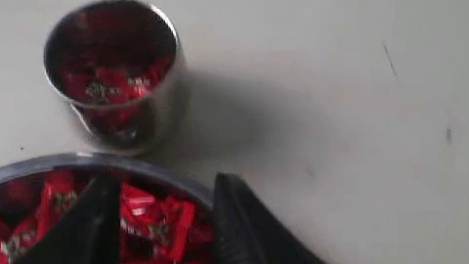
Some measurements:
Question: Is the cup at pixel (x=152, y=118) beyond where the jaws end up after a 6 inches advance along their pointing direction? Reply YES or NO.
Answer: NO

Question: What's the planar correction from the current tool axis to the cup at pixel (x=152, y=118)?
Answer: left by 0.2 inches, down by 1.2 inches

